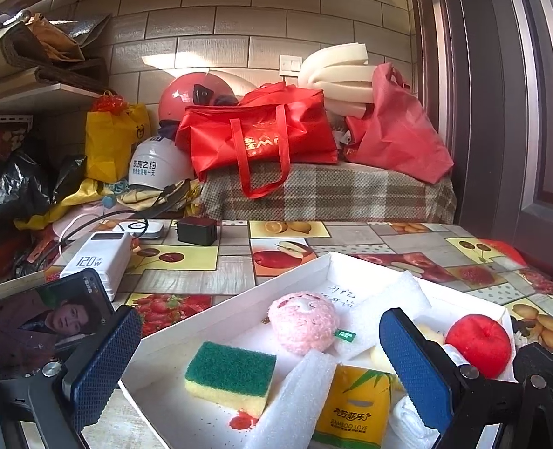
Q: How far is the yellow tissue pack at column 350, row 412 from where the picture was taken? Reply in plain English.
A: Around 0.145m.
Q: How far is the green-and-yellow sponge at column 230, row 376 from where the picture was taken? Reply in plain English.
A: Around 0.170m.
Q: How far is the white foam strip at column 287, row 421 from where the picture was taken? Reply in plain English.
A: Around 0.119m.
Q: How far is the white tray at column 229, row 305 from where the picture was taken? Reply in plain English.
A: Around 0.245m.
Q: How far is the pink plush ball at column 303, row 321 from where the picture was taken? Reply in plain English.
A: Around 0.221m.
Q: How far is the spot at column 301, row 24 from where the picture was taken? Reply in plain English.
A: Around 0.913m.
